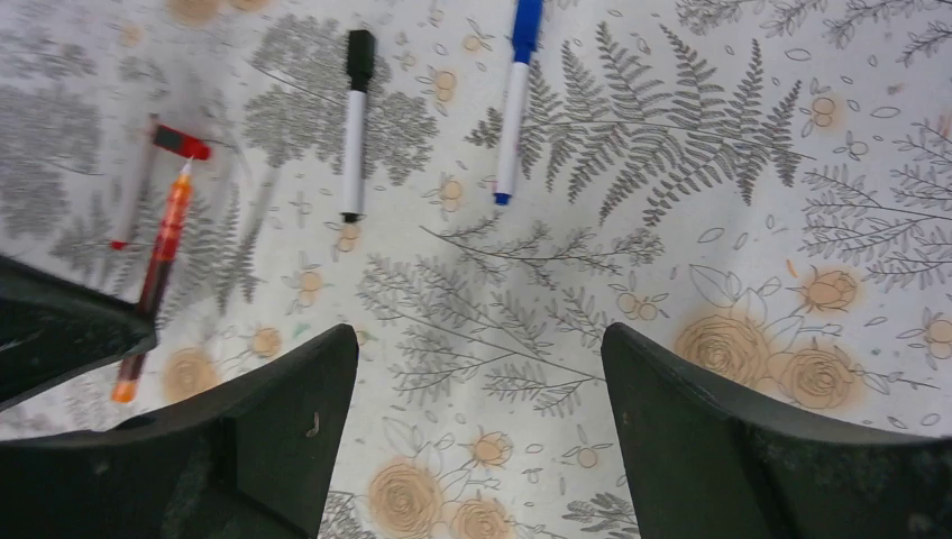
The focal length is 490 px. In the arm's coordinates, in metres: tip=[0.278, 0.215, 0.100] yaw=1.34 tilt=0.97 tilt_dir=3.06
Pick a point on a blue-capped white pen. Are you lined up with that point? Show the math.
Blue-capped white pen: at (516, 92)
Where the gripper would land if it went straight down: (522, 325)
Error right in the image ≈ 0.000 m
Error up in the image ≈ 0.116 m
Image right, in the arm's axes = (cos(yaw), sin(yaw)) = (cos(1.34), sin(1.34)) = (0.229, 0.973)
Image up, in the arm's axes = (-sin(yaw), cos(yaw)) = (-0.973, 0.229)
Move = error right · image right + error up · image up = 0.000 · (0.229, 0.973) + 0.116 · (-0.973, 0.229) = (-0.113, 0.027) m
New position = tip + move = (0.278, 0.215) + (-0.113, 0.027) = (0.165, 0.242) m
Length of the move = √((-0.113)² + 0.027²) = 0.116 m
Lined up (within 0.02 m)? 0.116 ≥ 0.02, so no
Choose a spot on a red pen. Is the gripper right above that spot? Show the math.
Red pen: at (180, 195)
Where the gripper would land if it went straight down: (522, 325)
Error right in the image ≈ -0.146 m
Error up in the image ≈ 0.061 m
Image right, in the arm's axes = (cos(yaw), sin(yaw)) = (cos(1.34), sin(1.34)) = (0.229, 0.973)
Image up, in the arm's axes = (-sin(yaw), cos(yaw)) = (-0.973, 0.229)
Move = error right · image right + error up · image up = -0.146 · (0.229, 0.973) + 0.061 · (-0.973, 0.229) = (-0.093, -0.128) m
New position = tip + move = (0.278, 0.215) + (-0.093, -0.128) = (0.185, 0.087) m
Length of the move = √((-0.093)² + (-0.128)²) = 0.158 m
Lined up (within 0.02 m)? 0.158 ≥ 0.02, so no
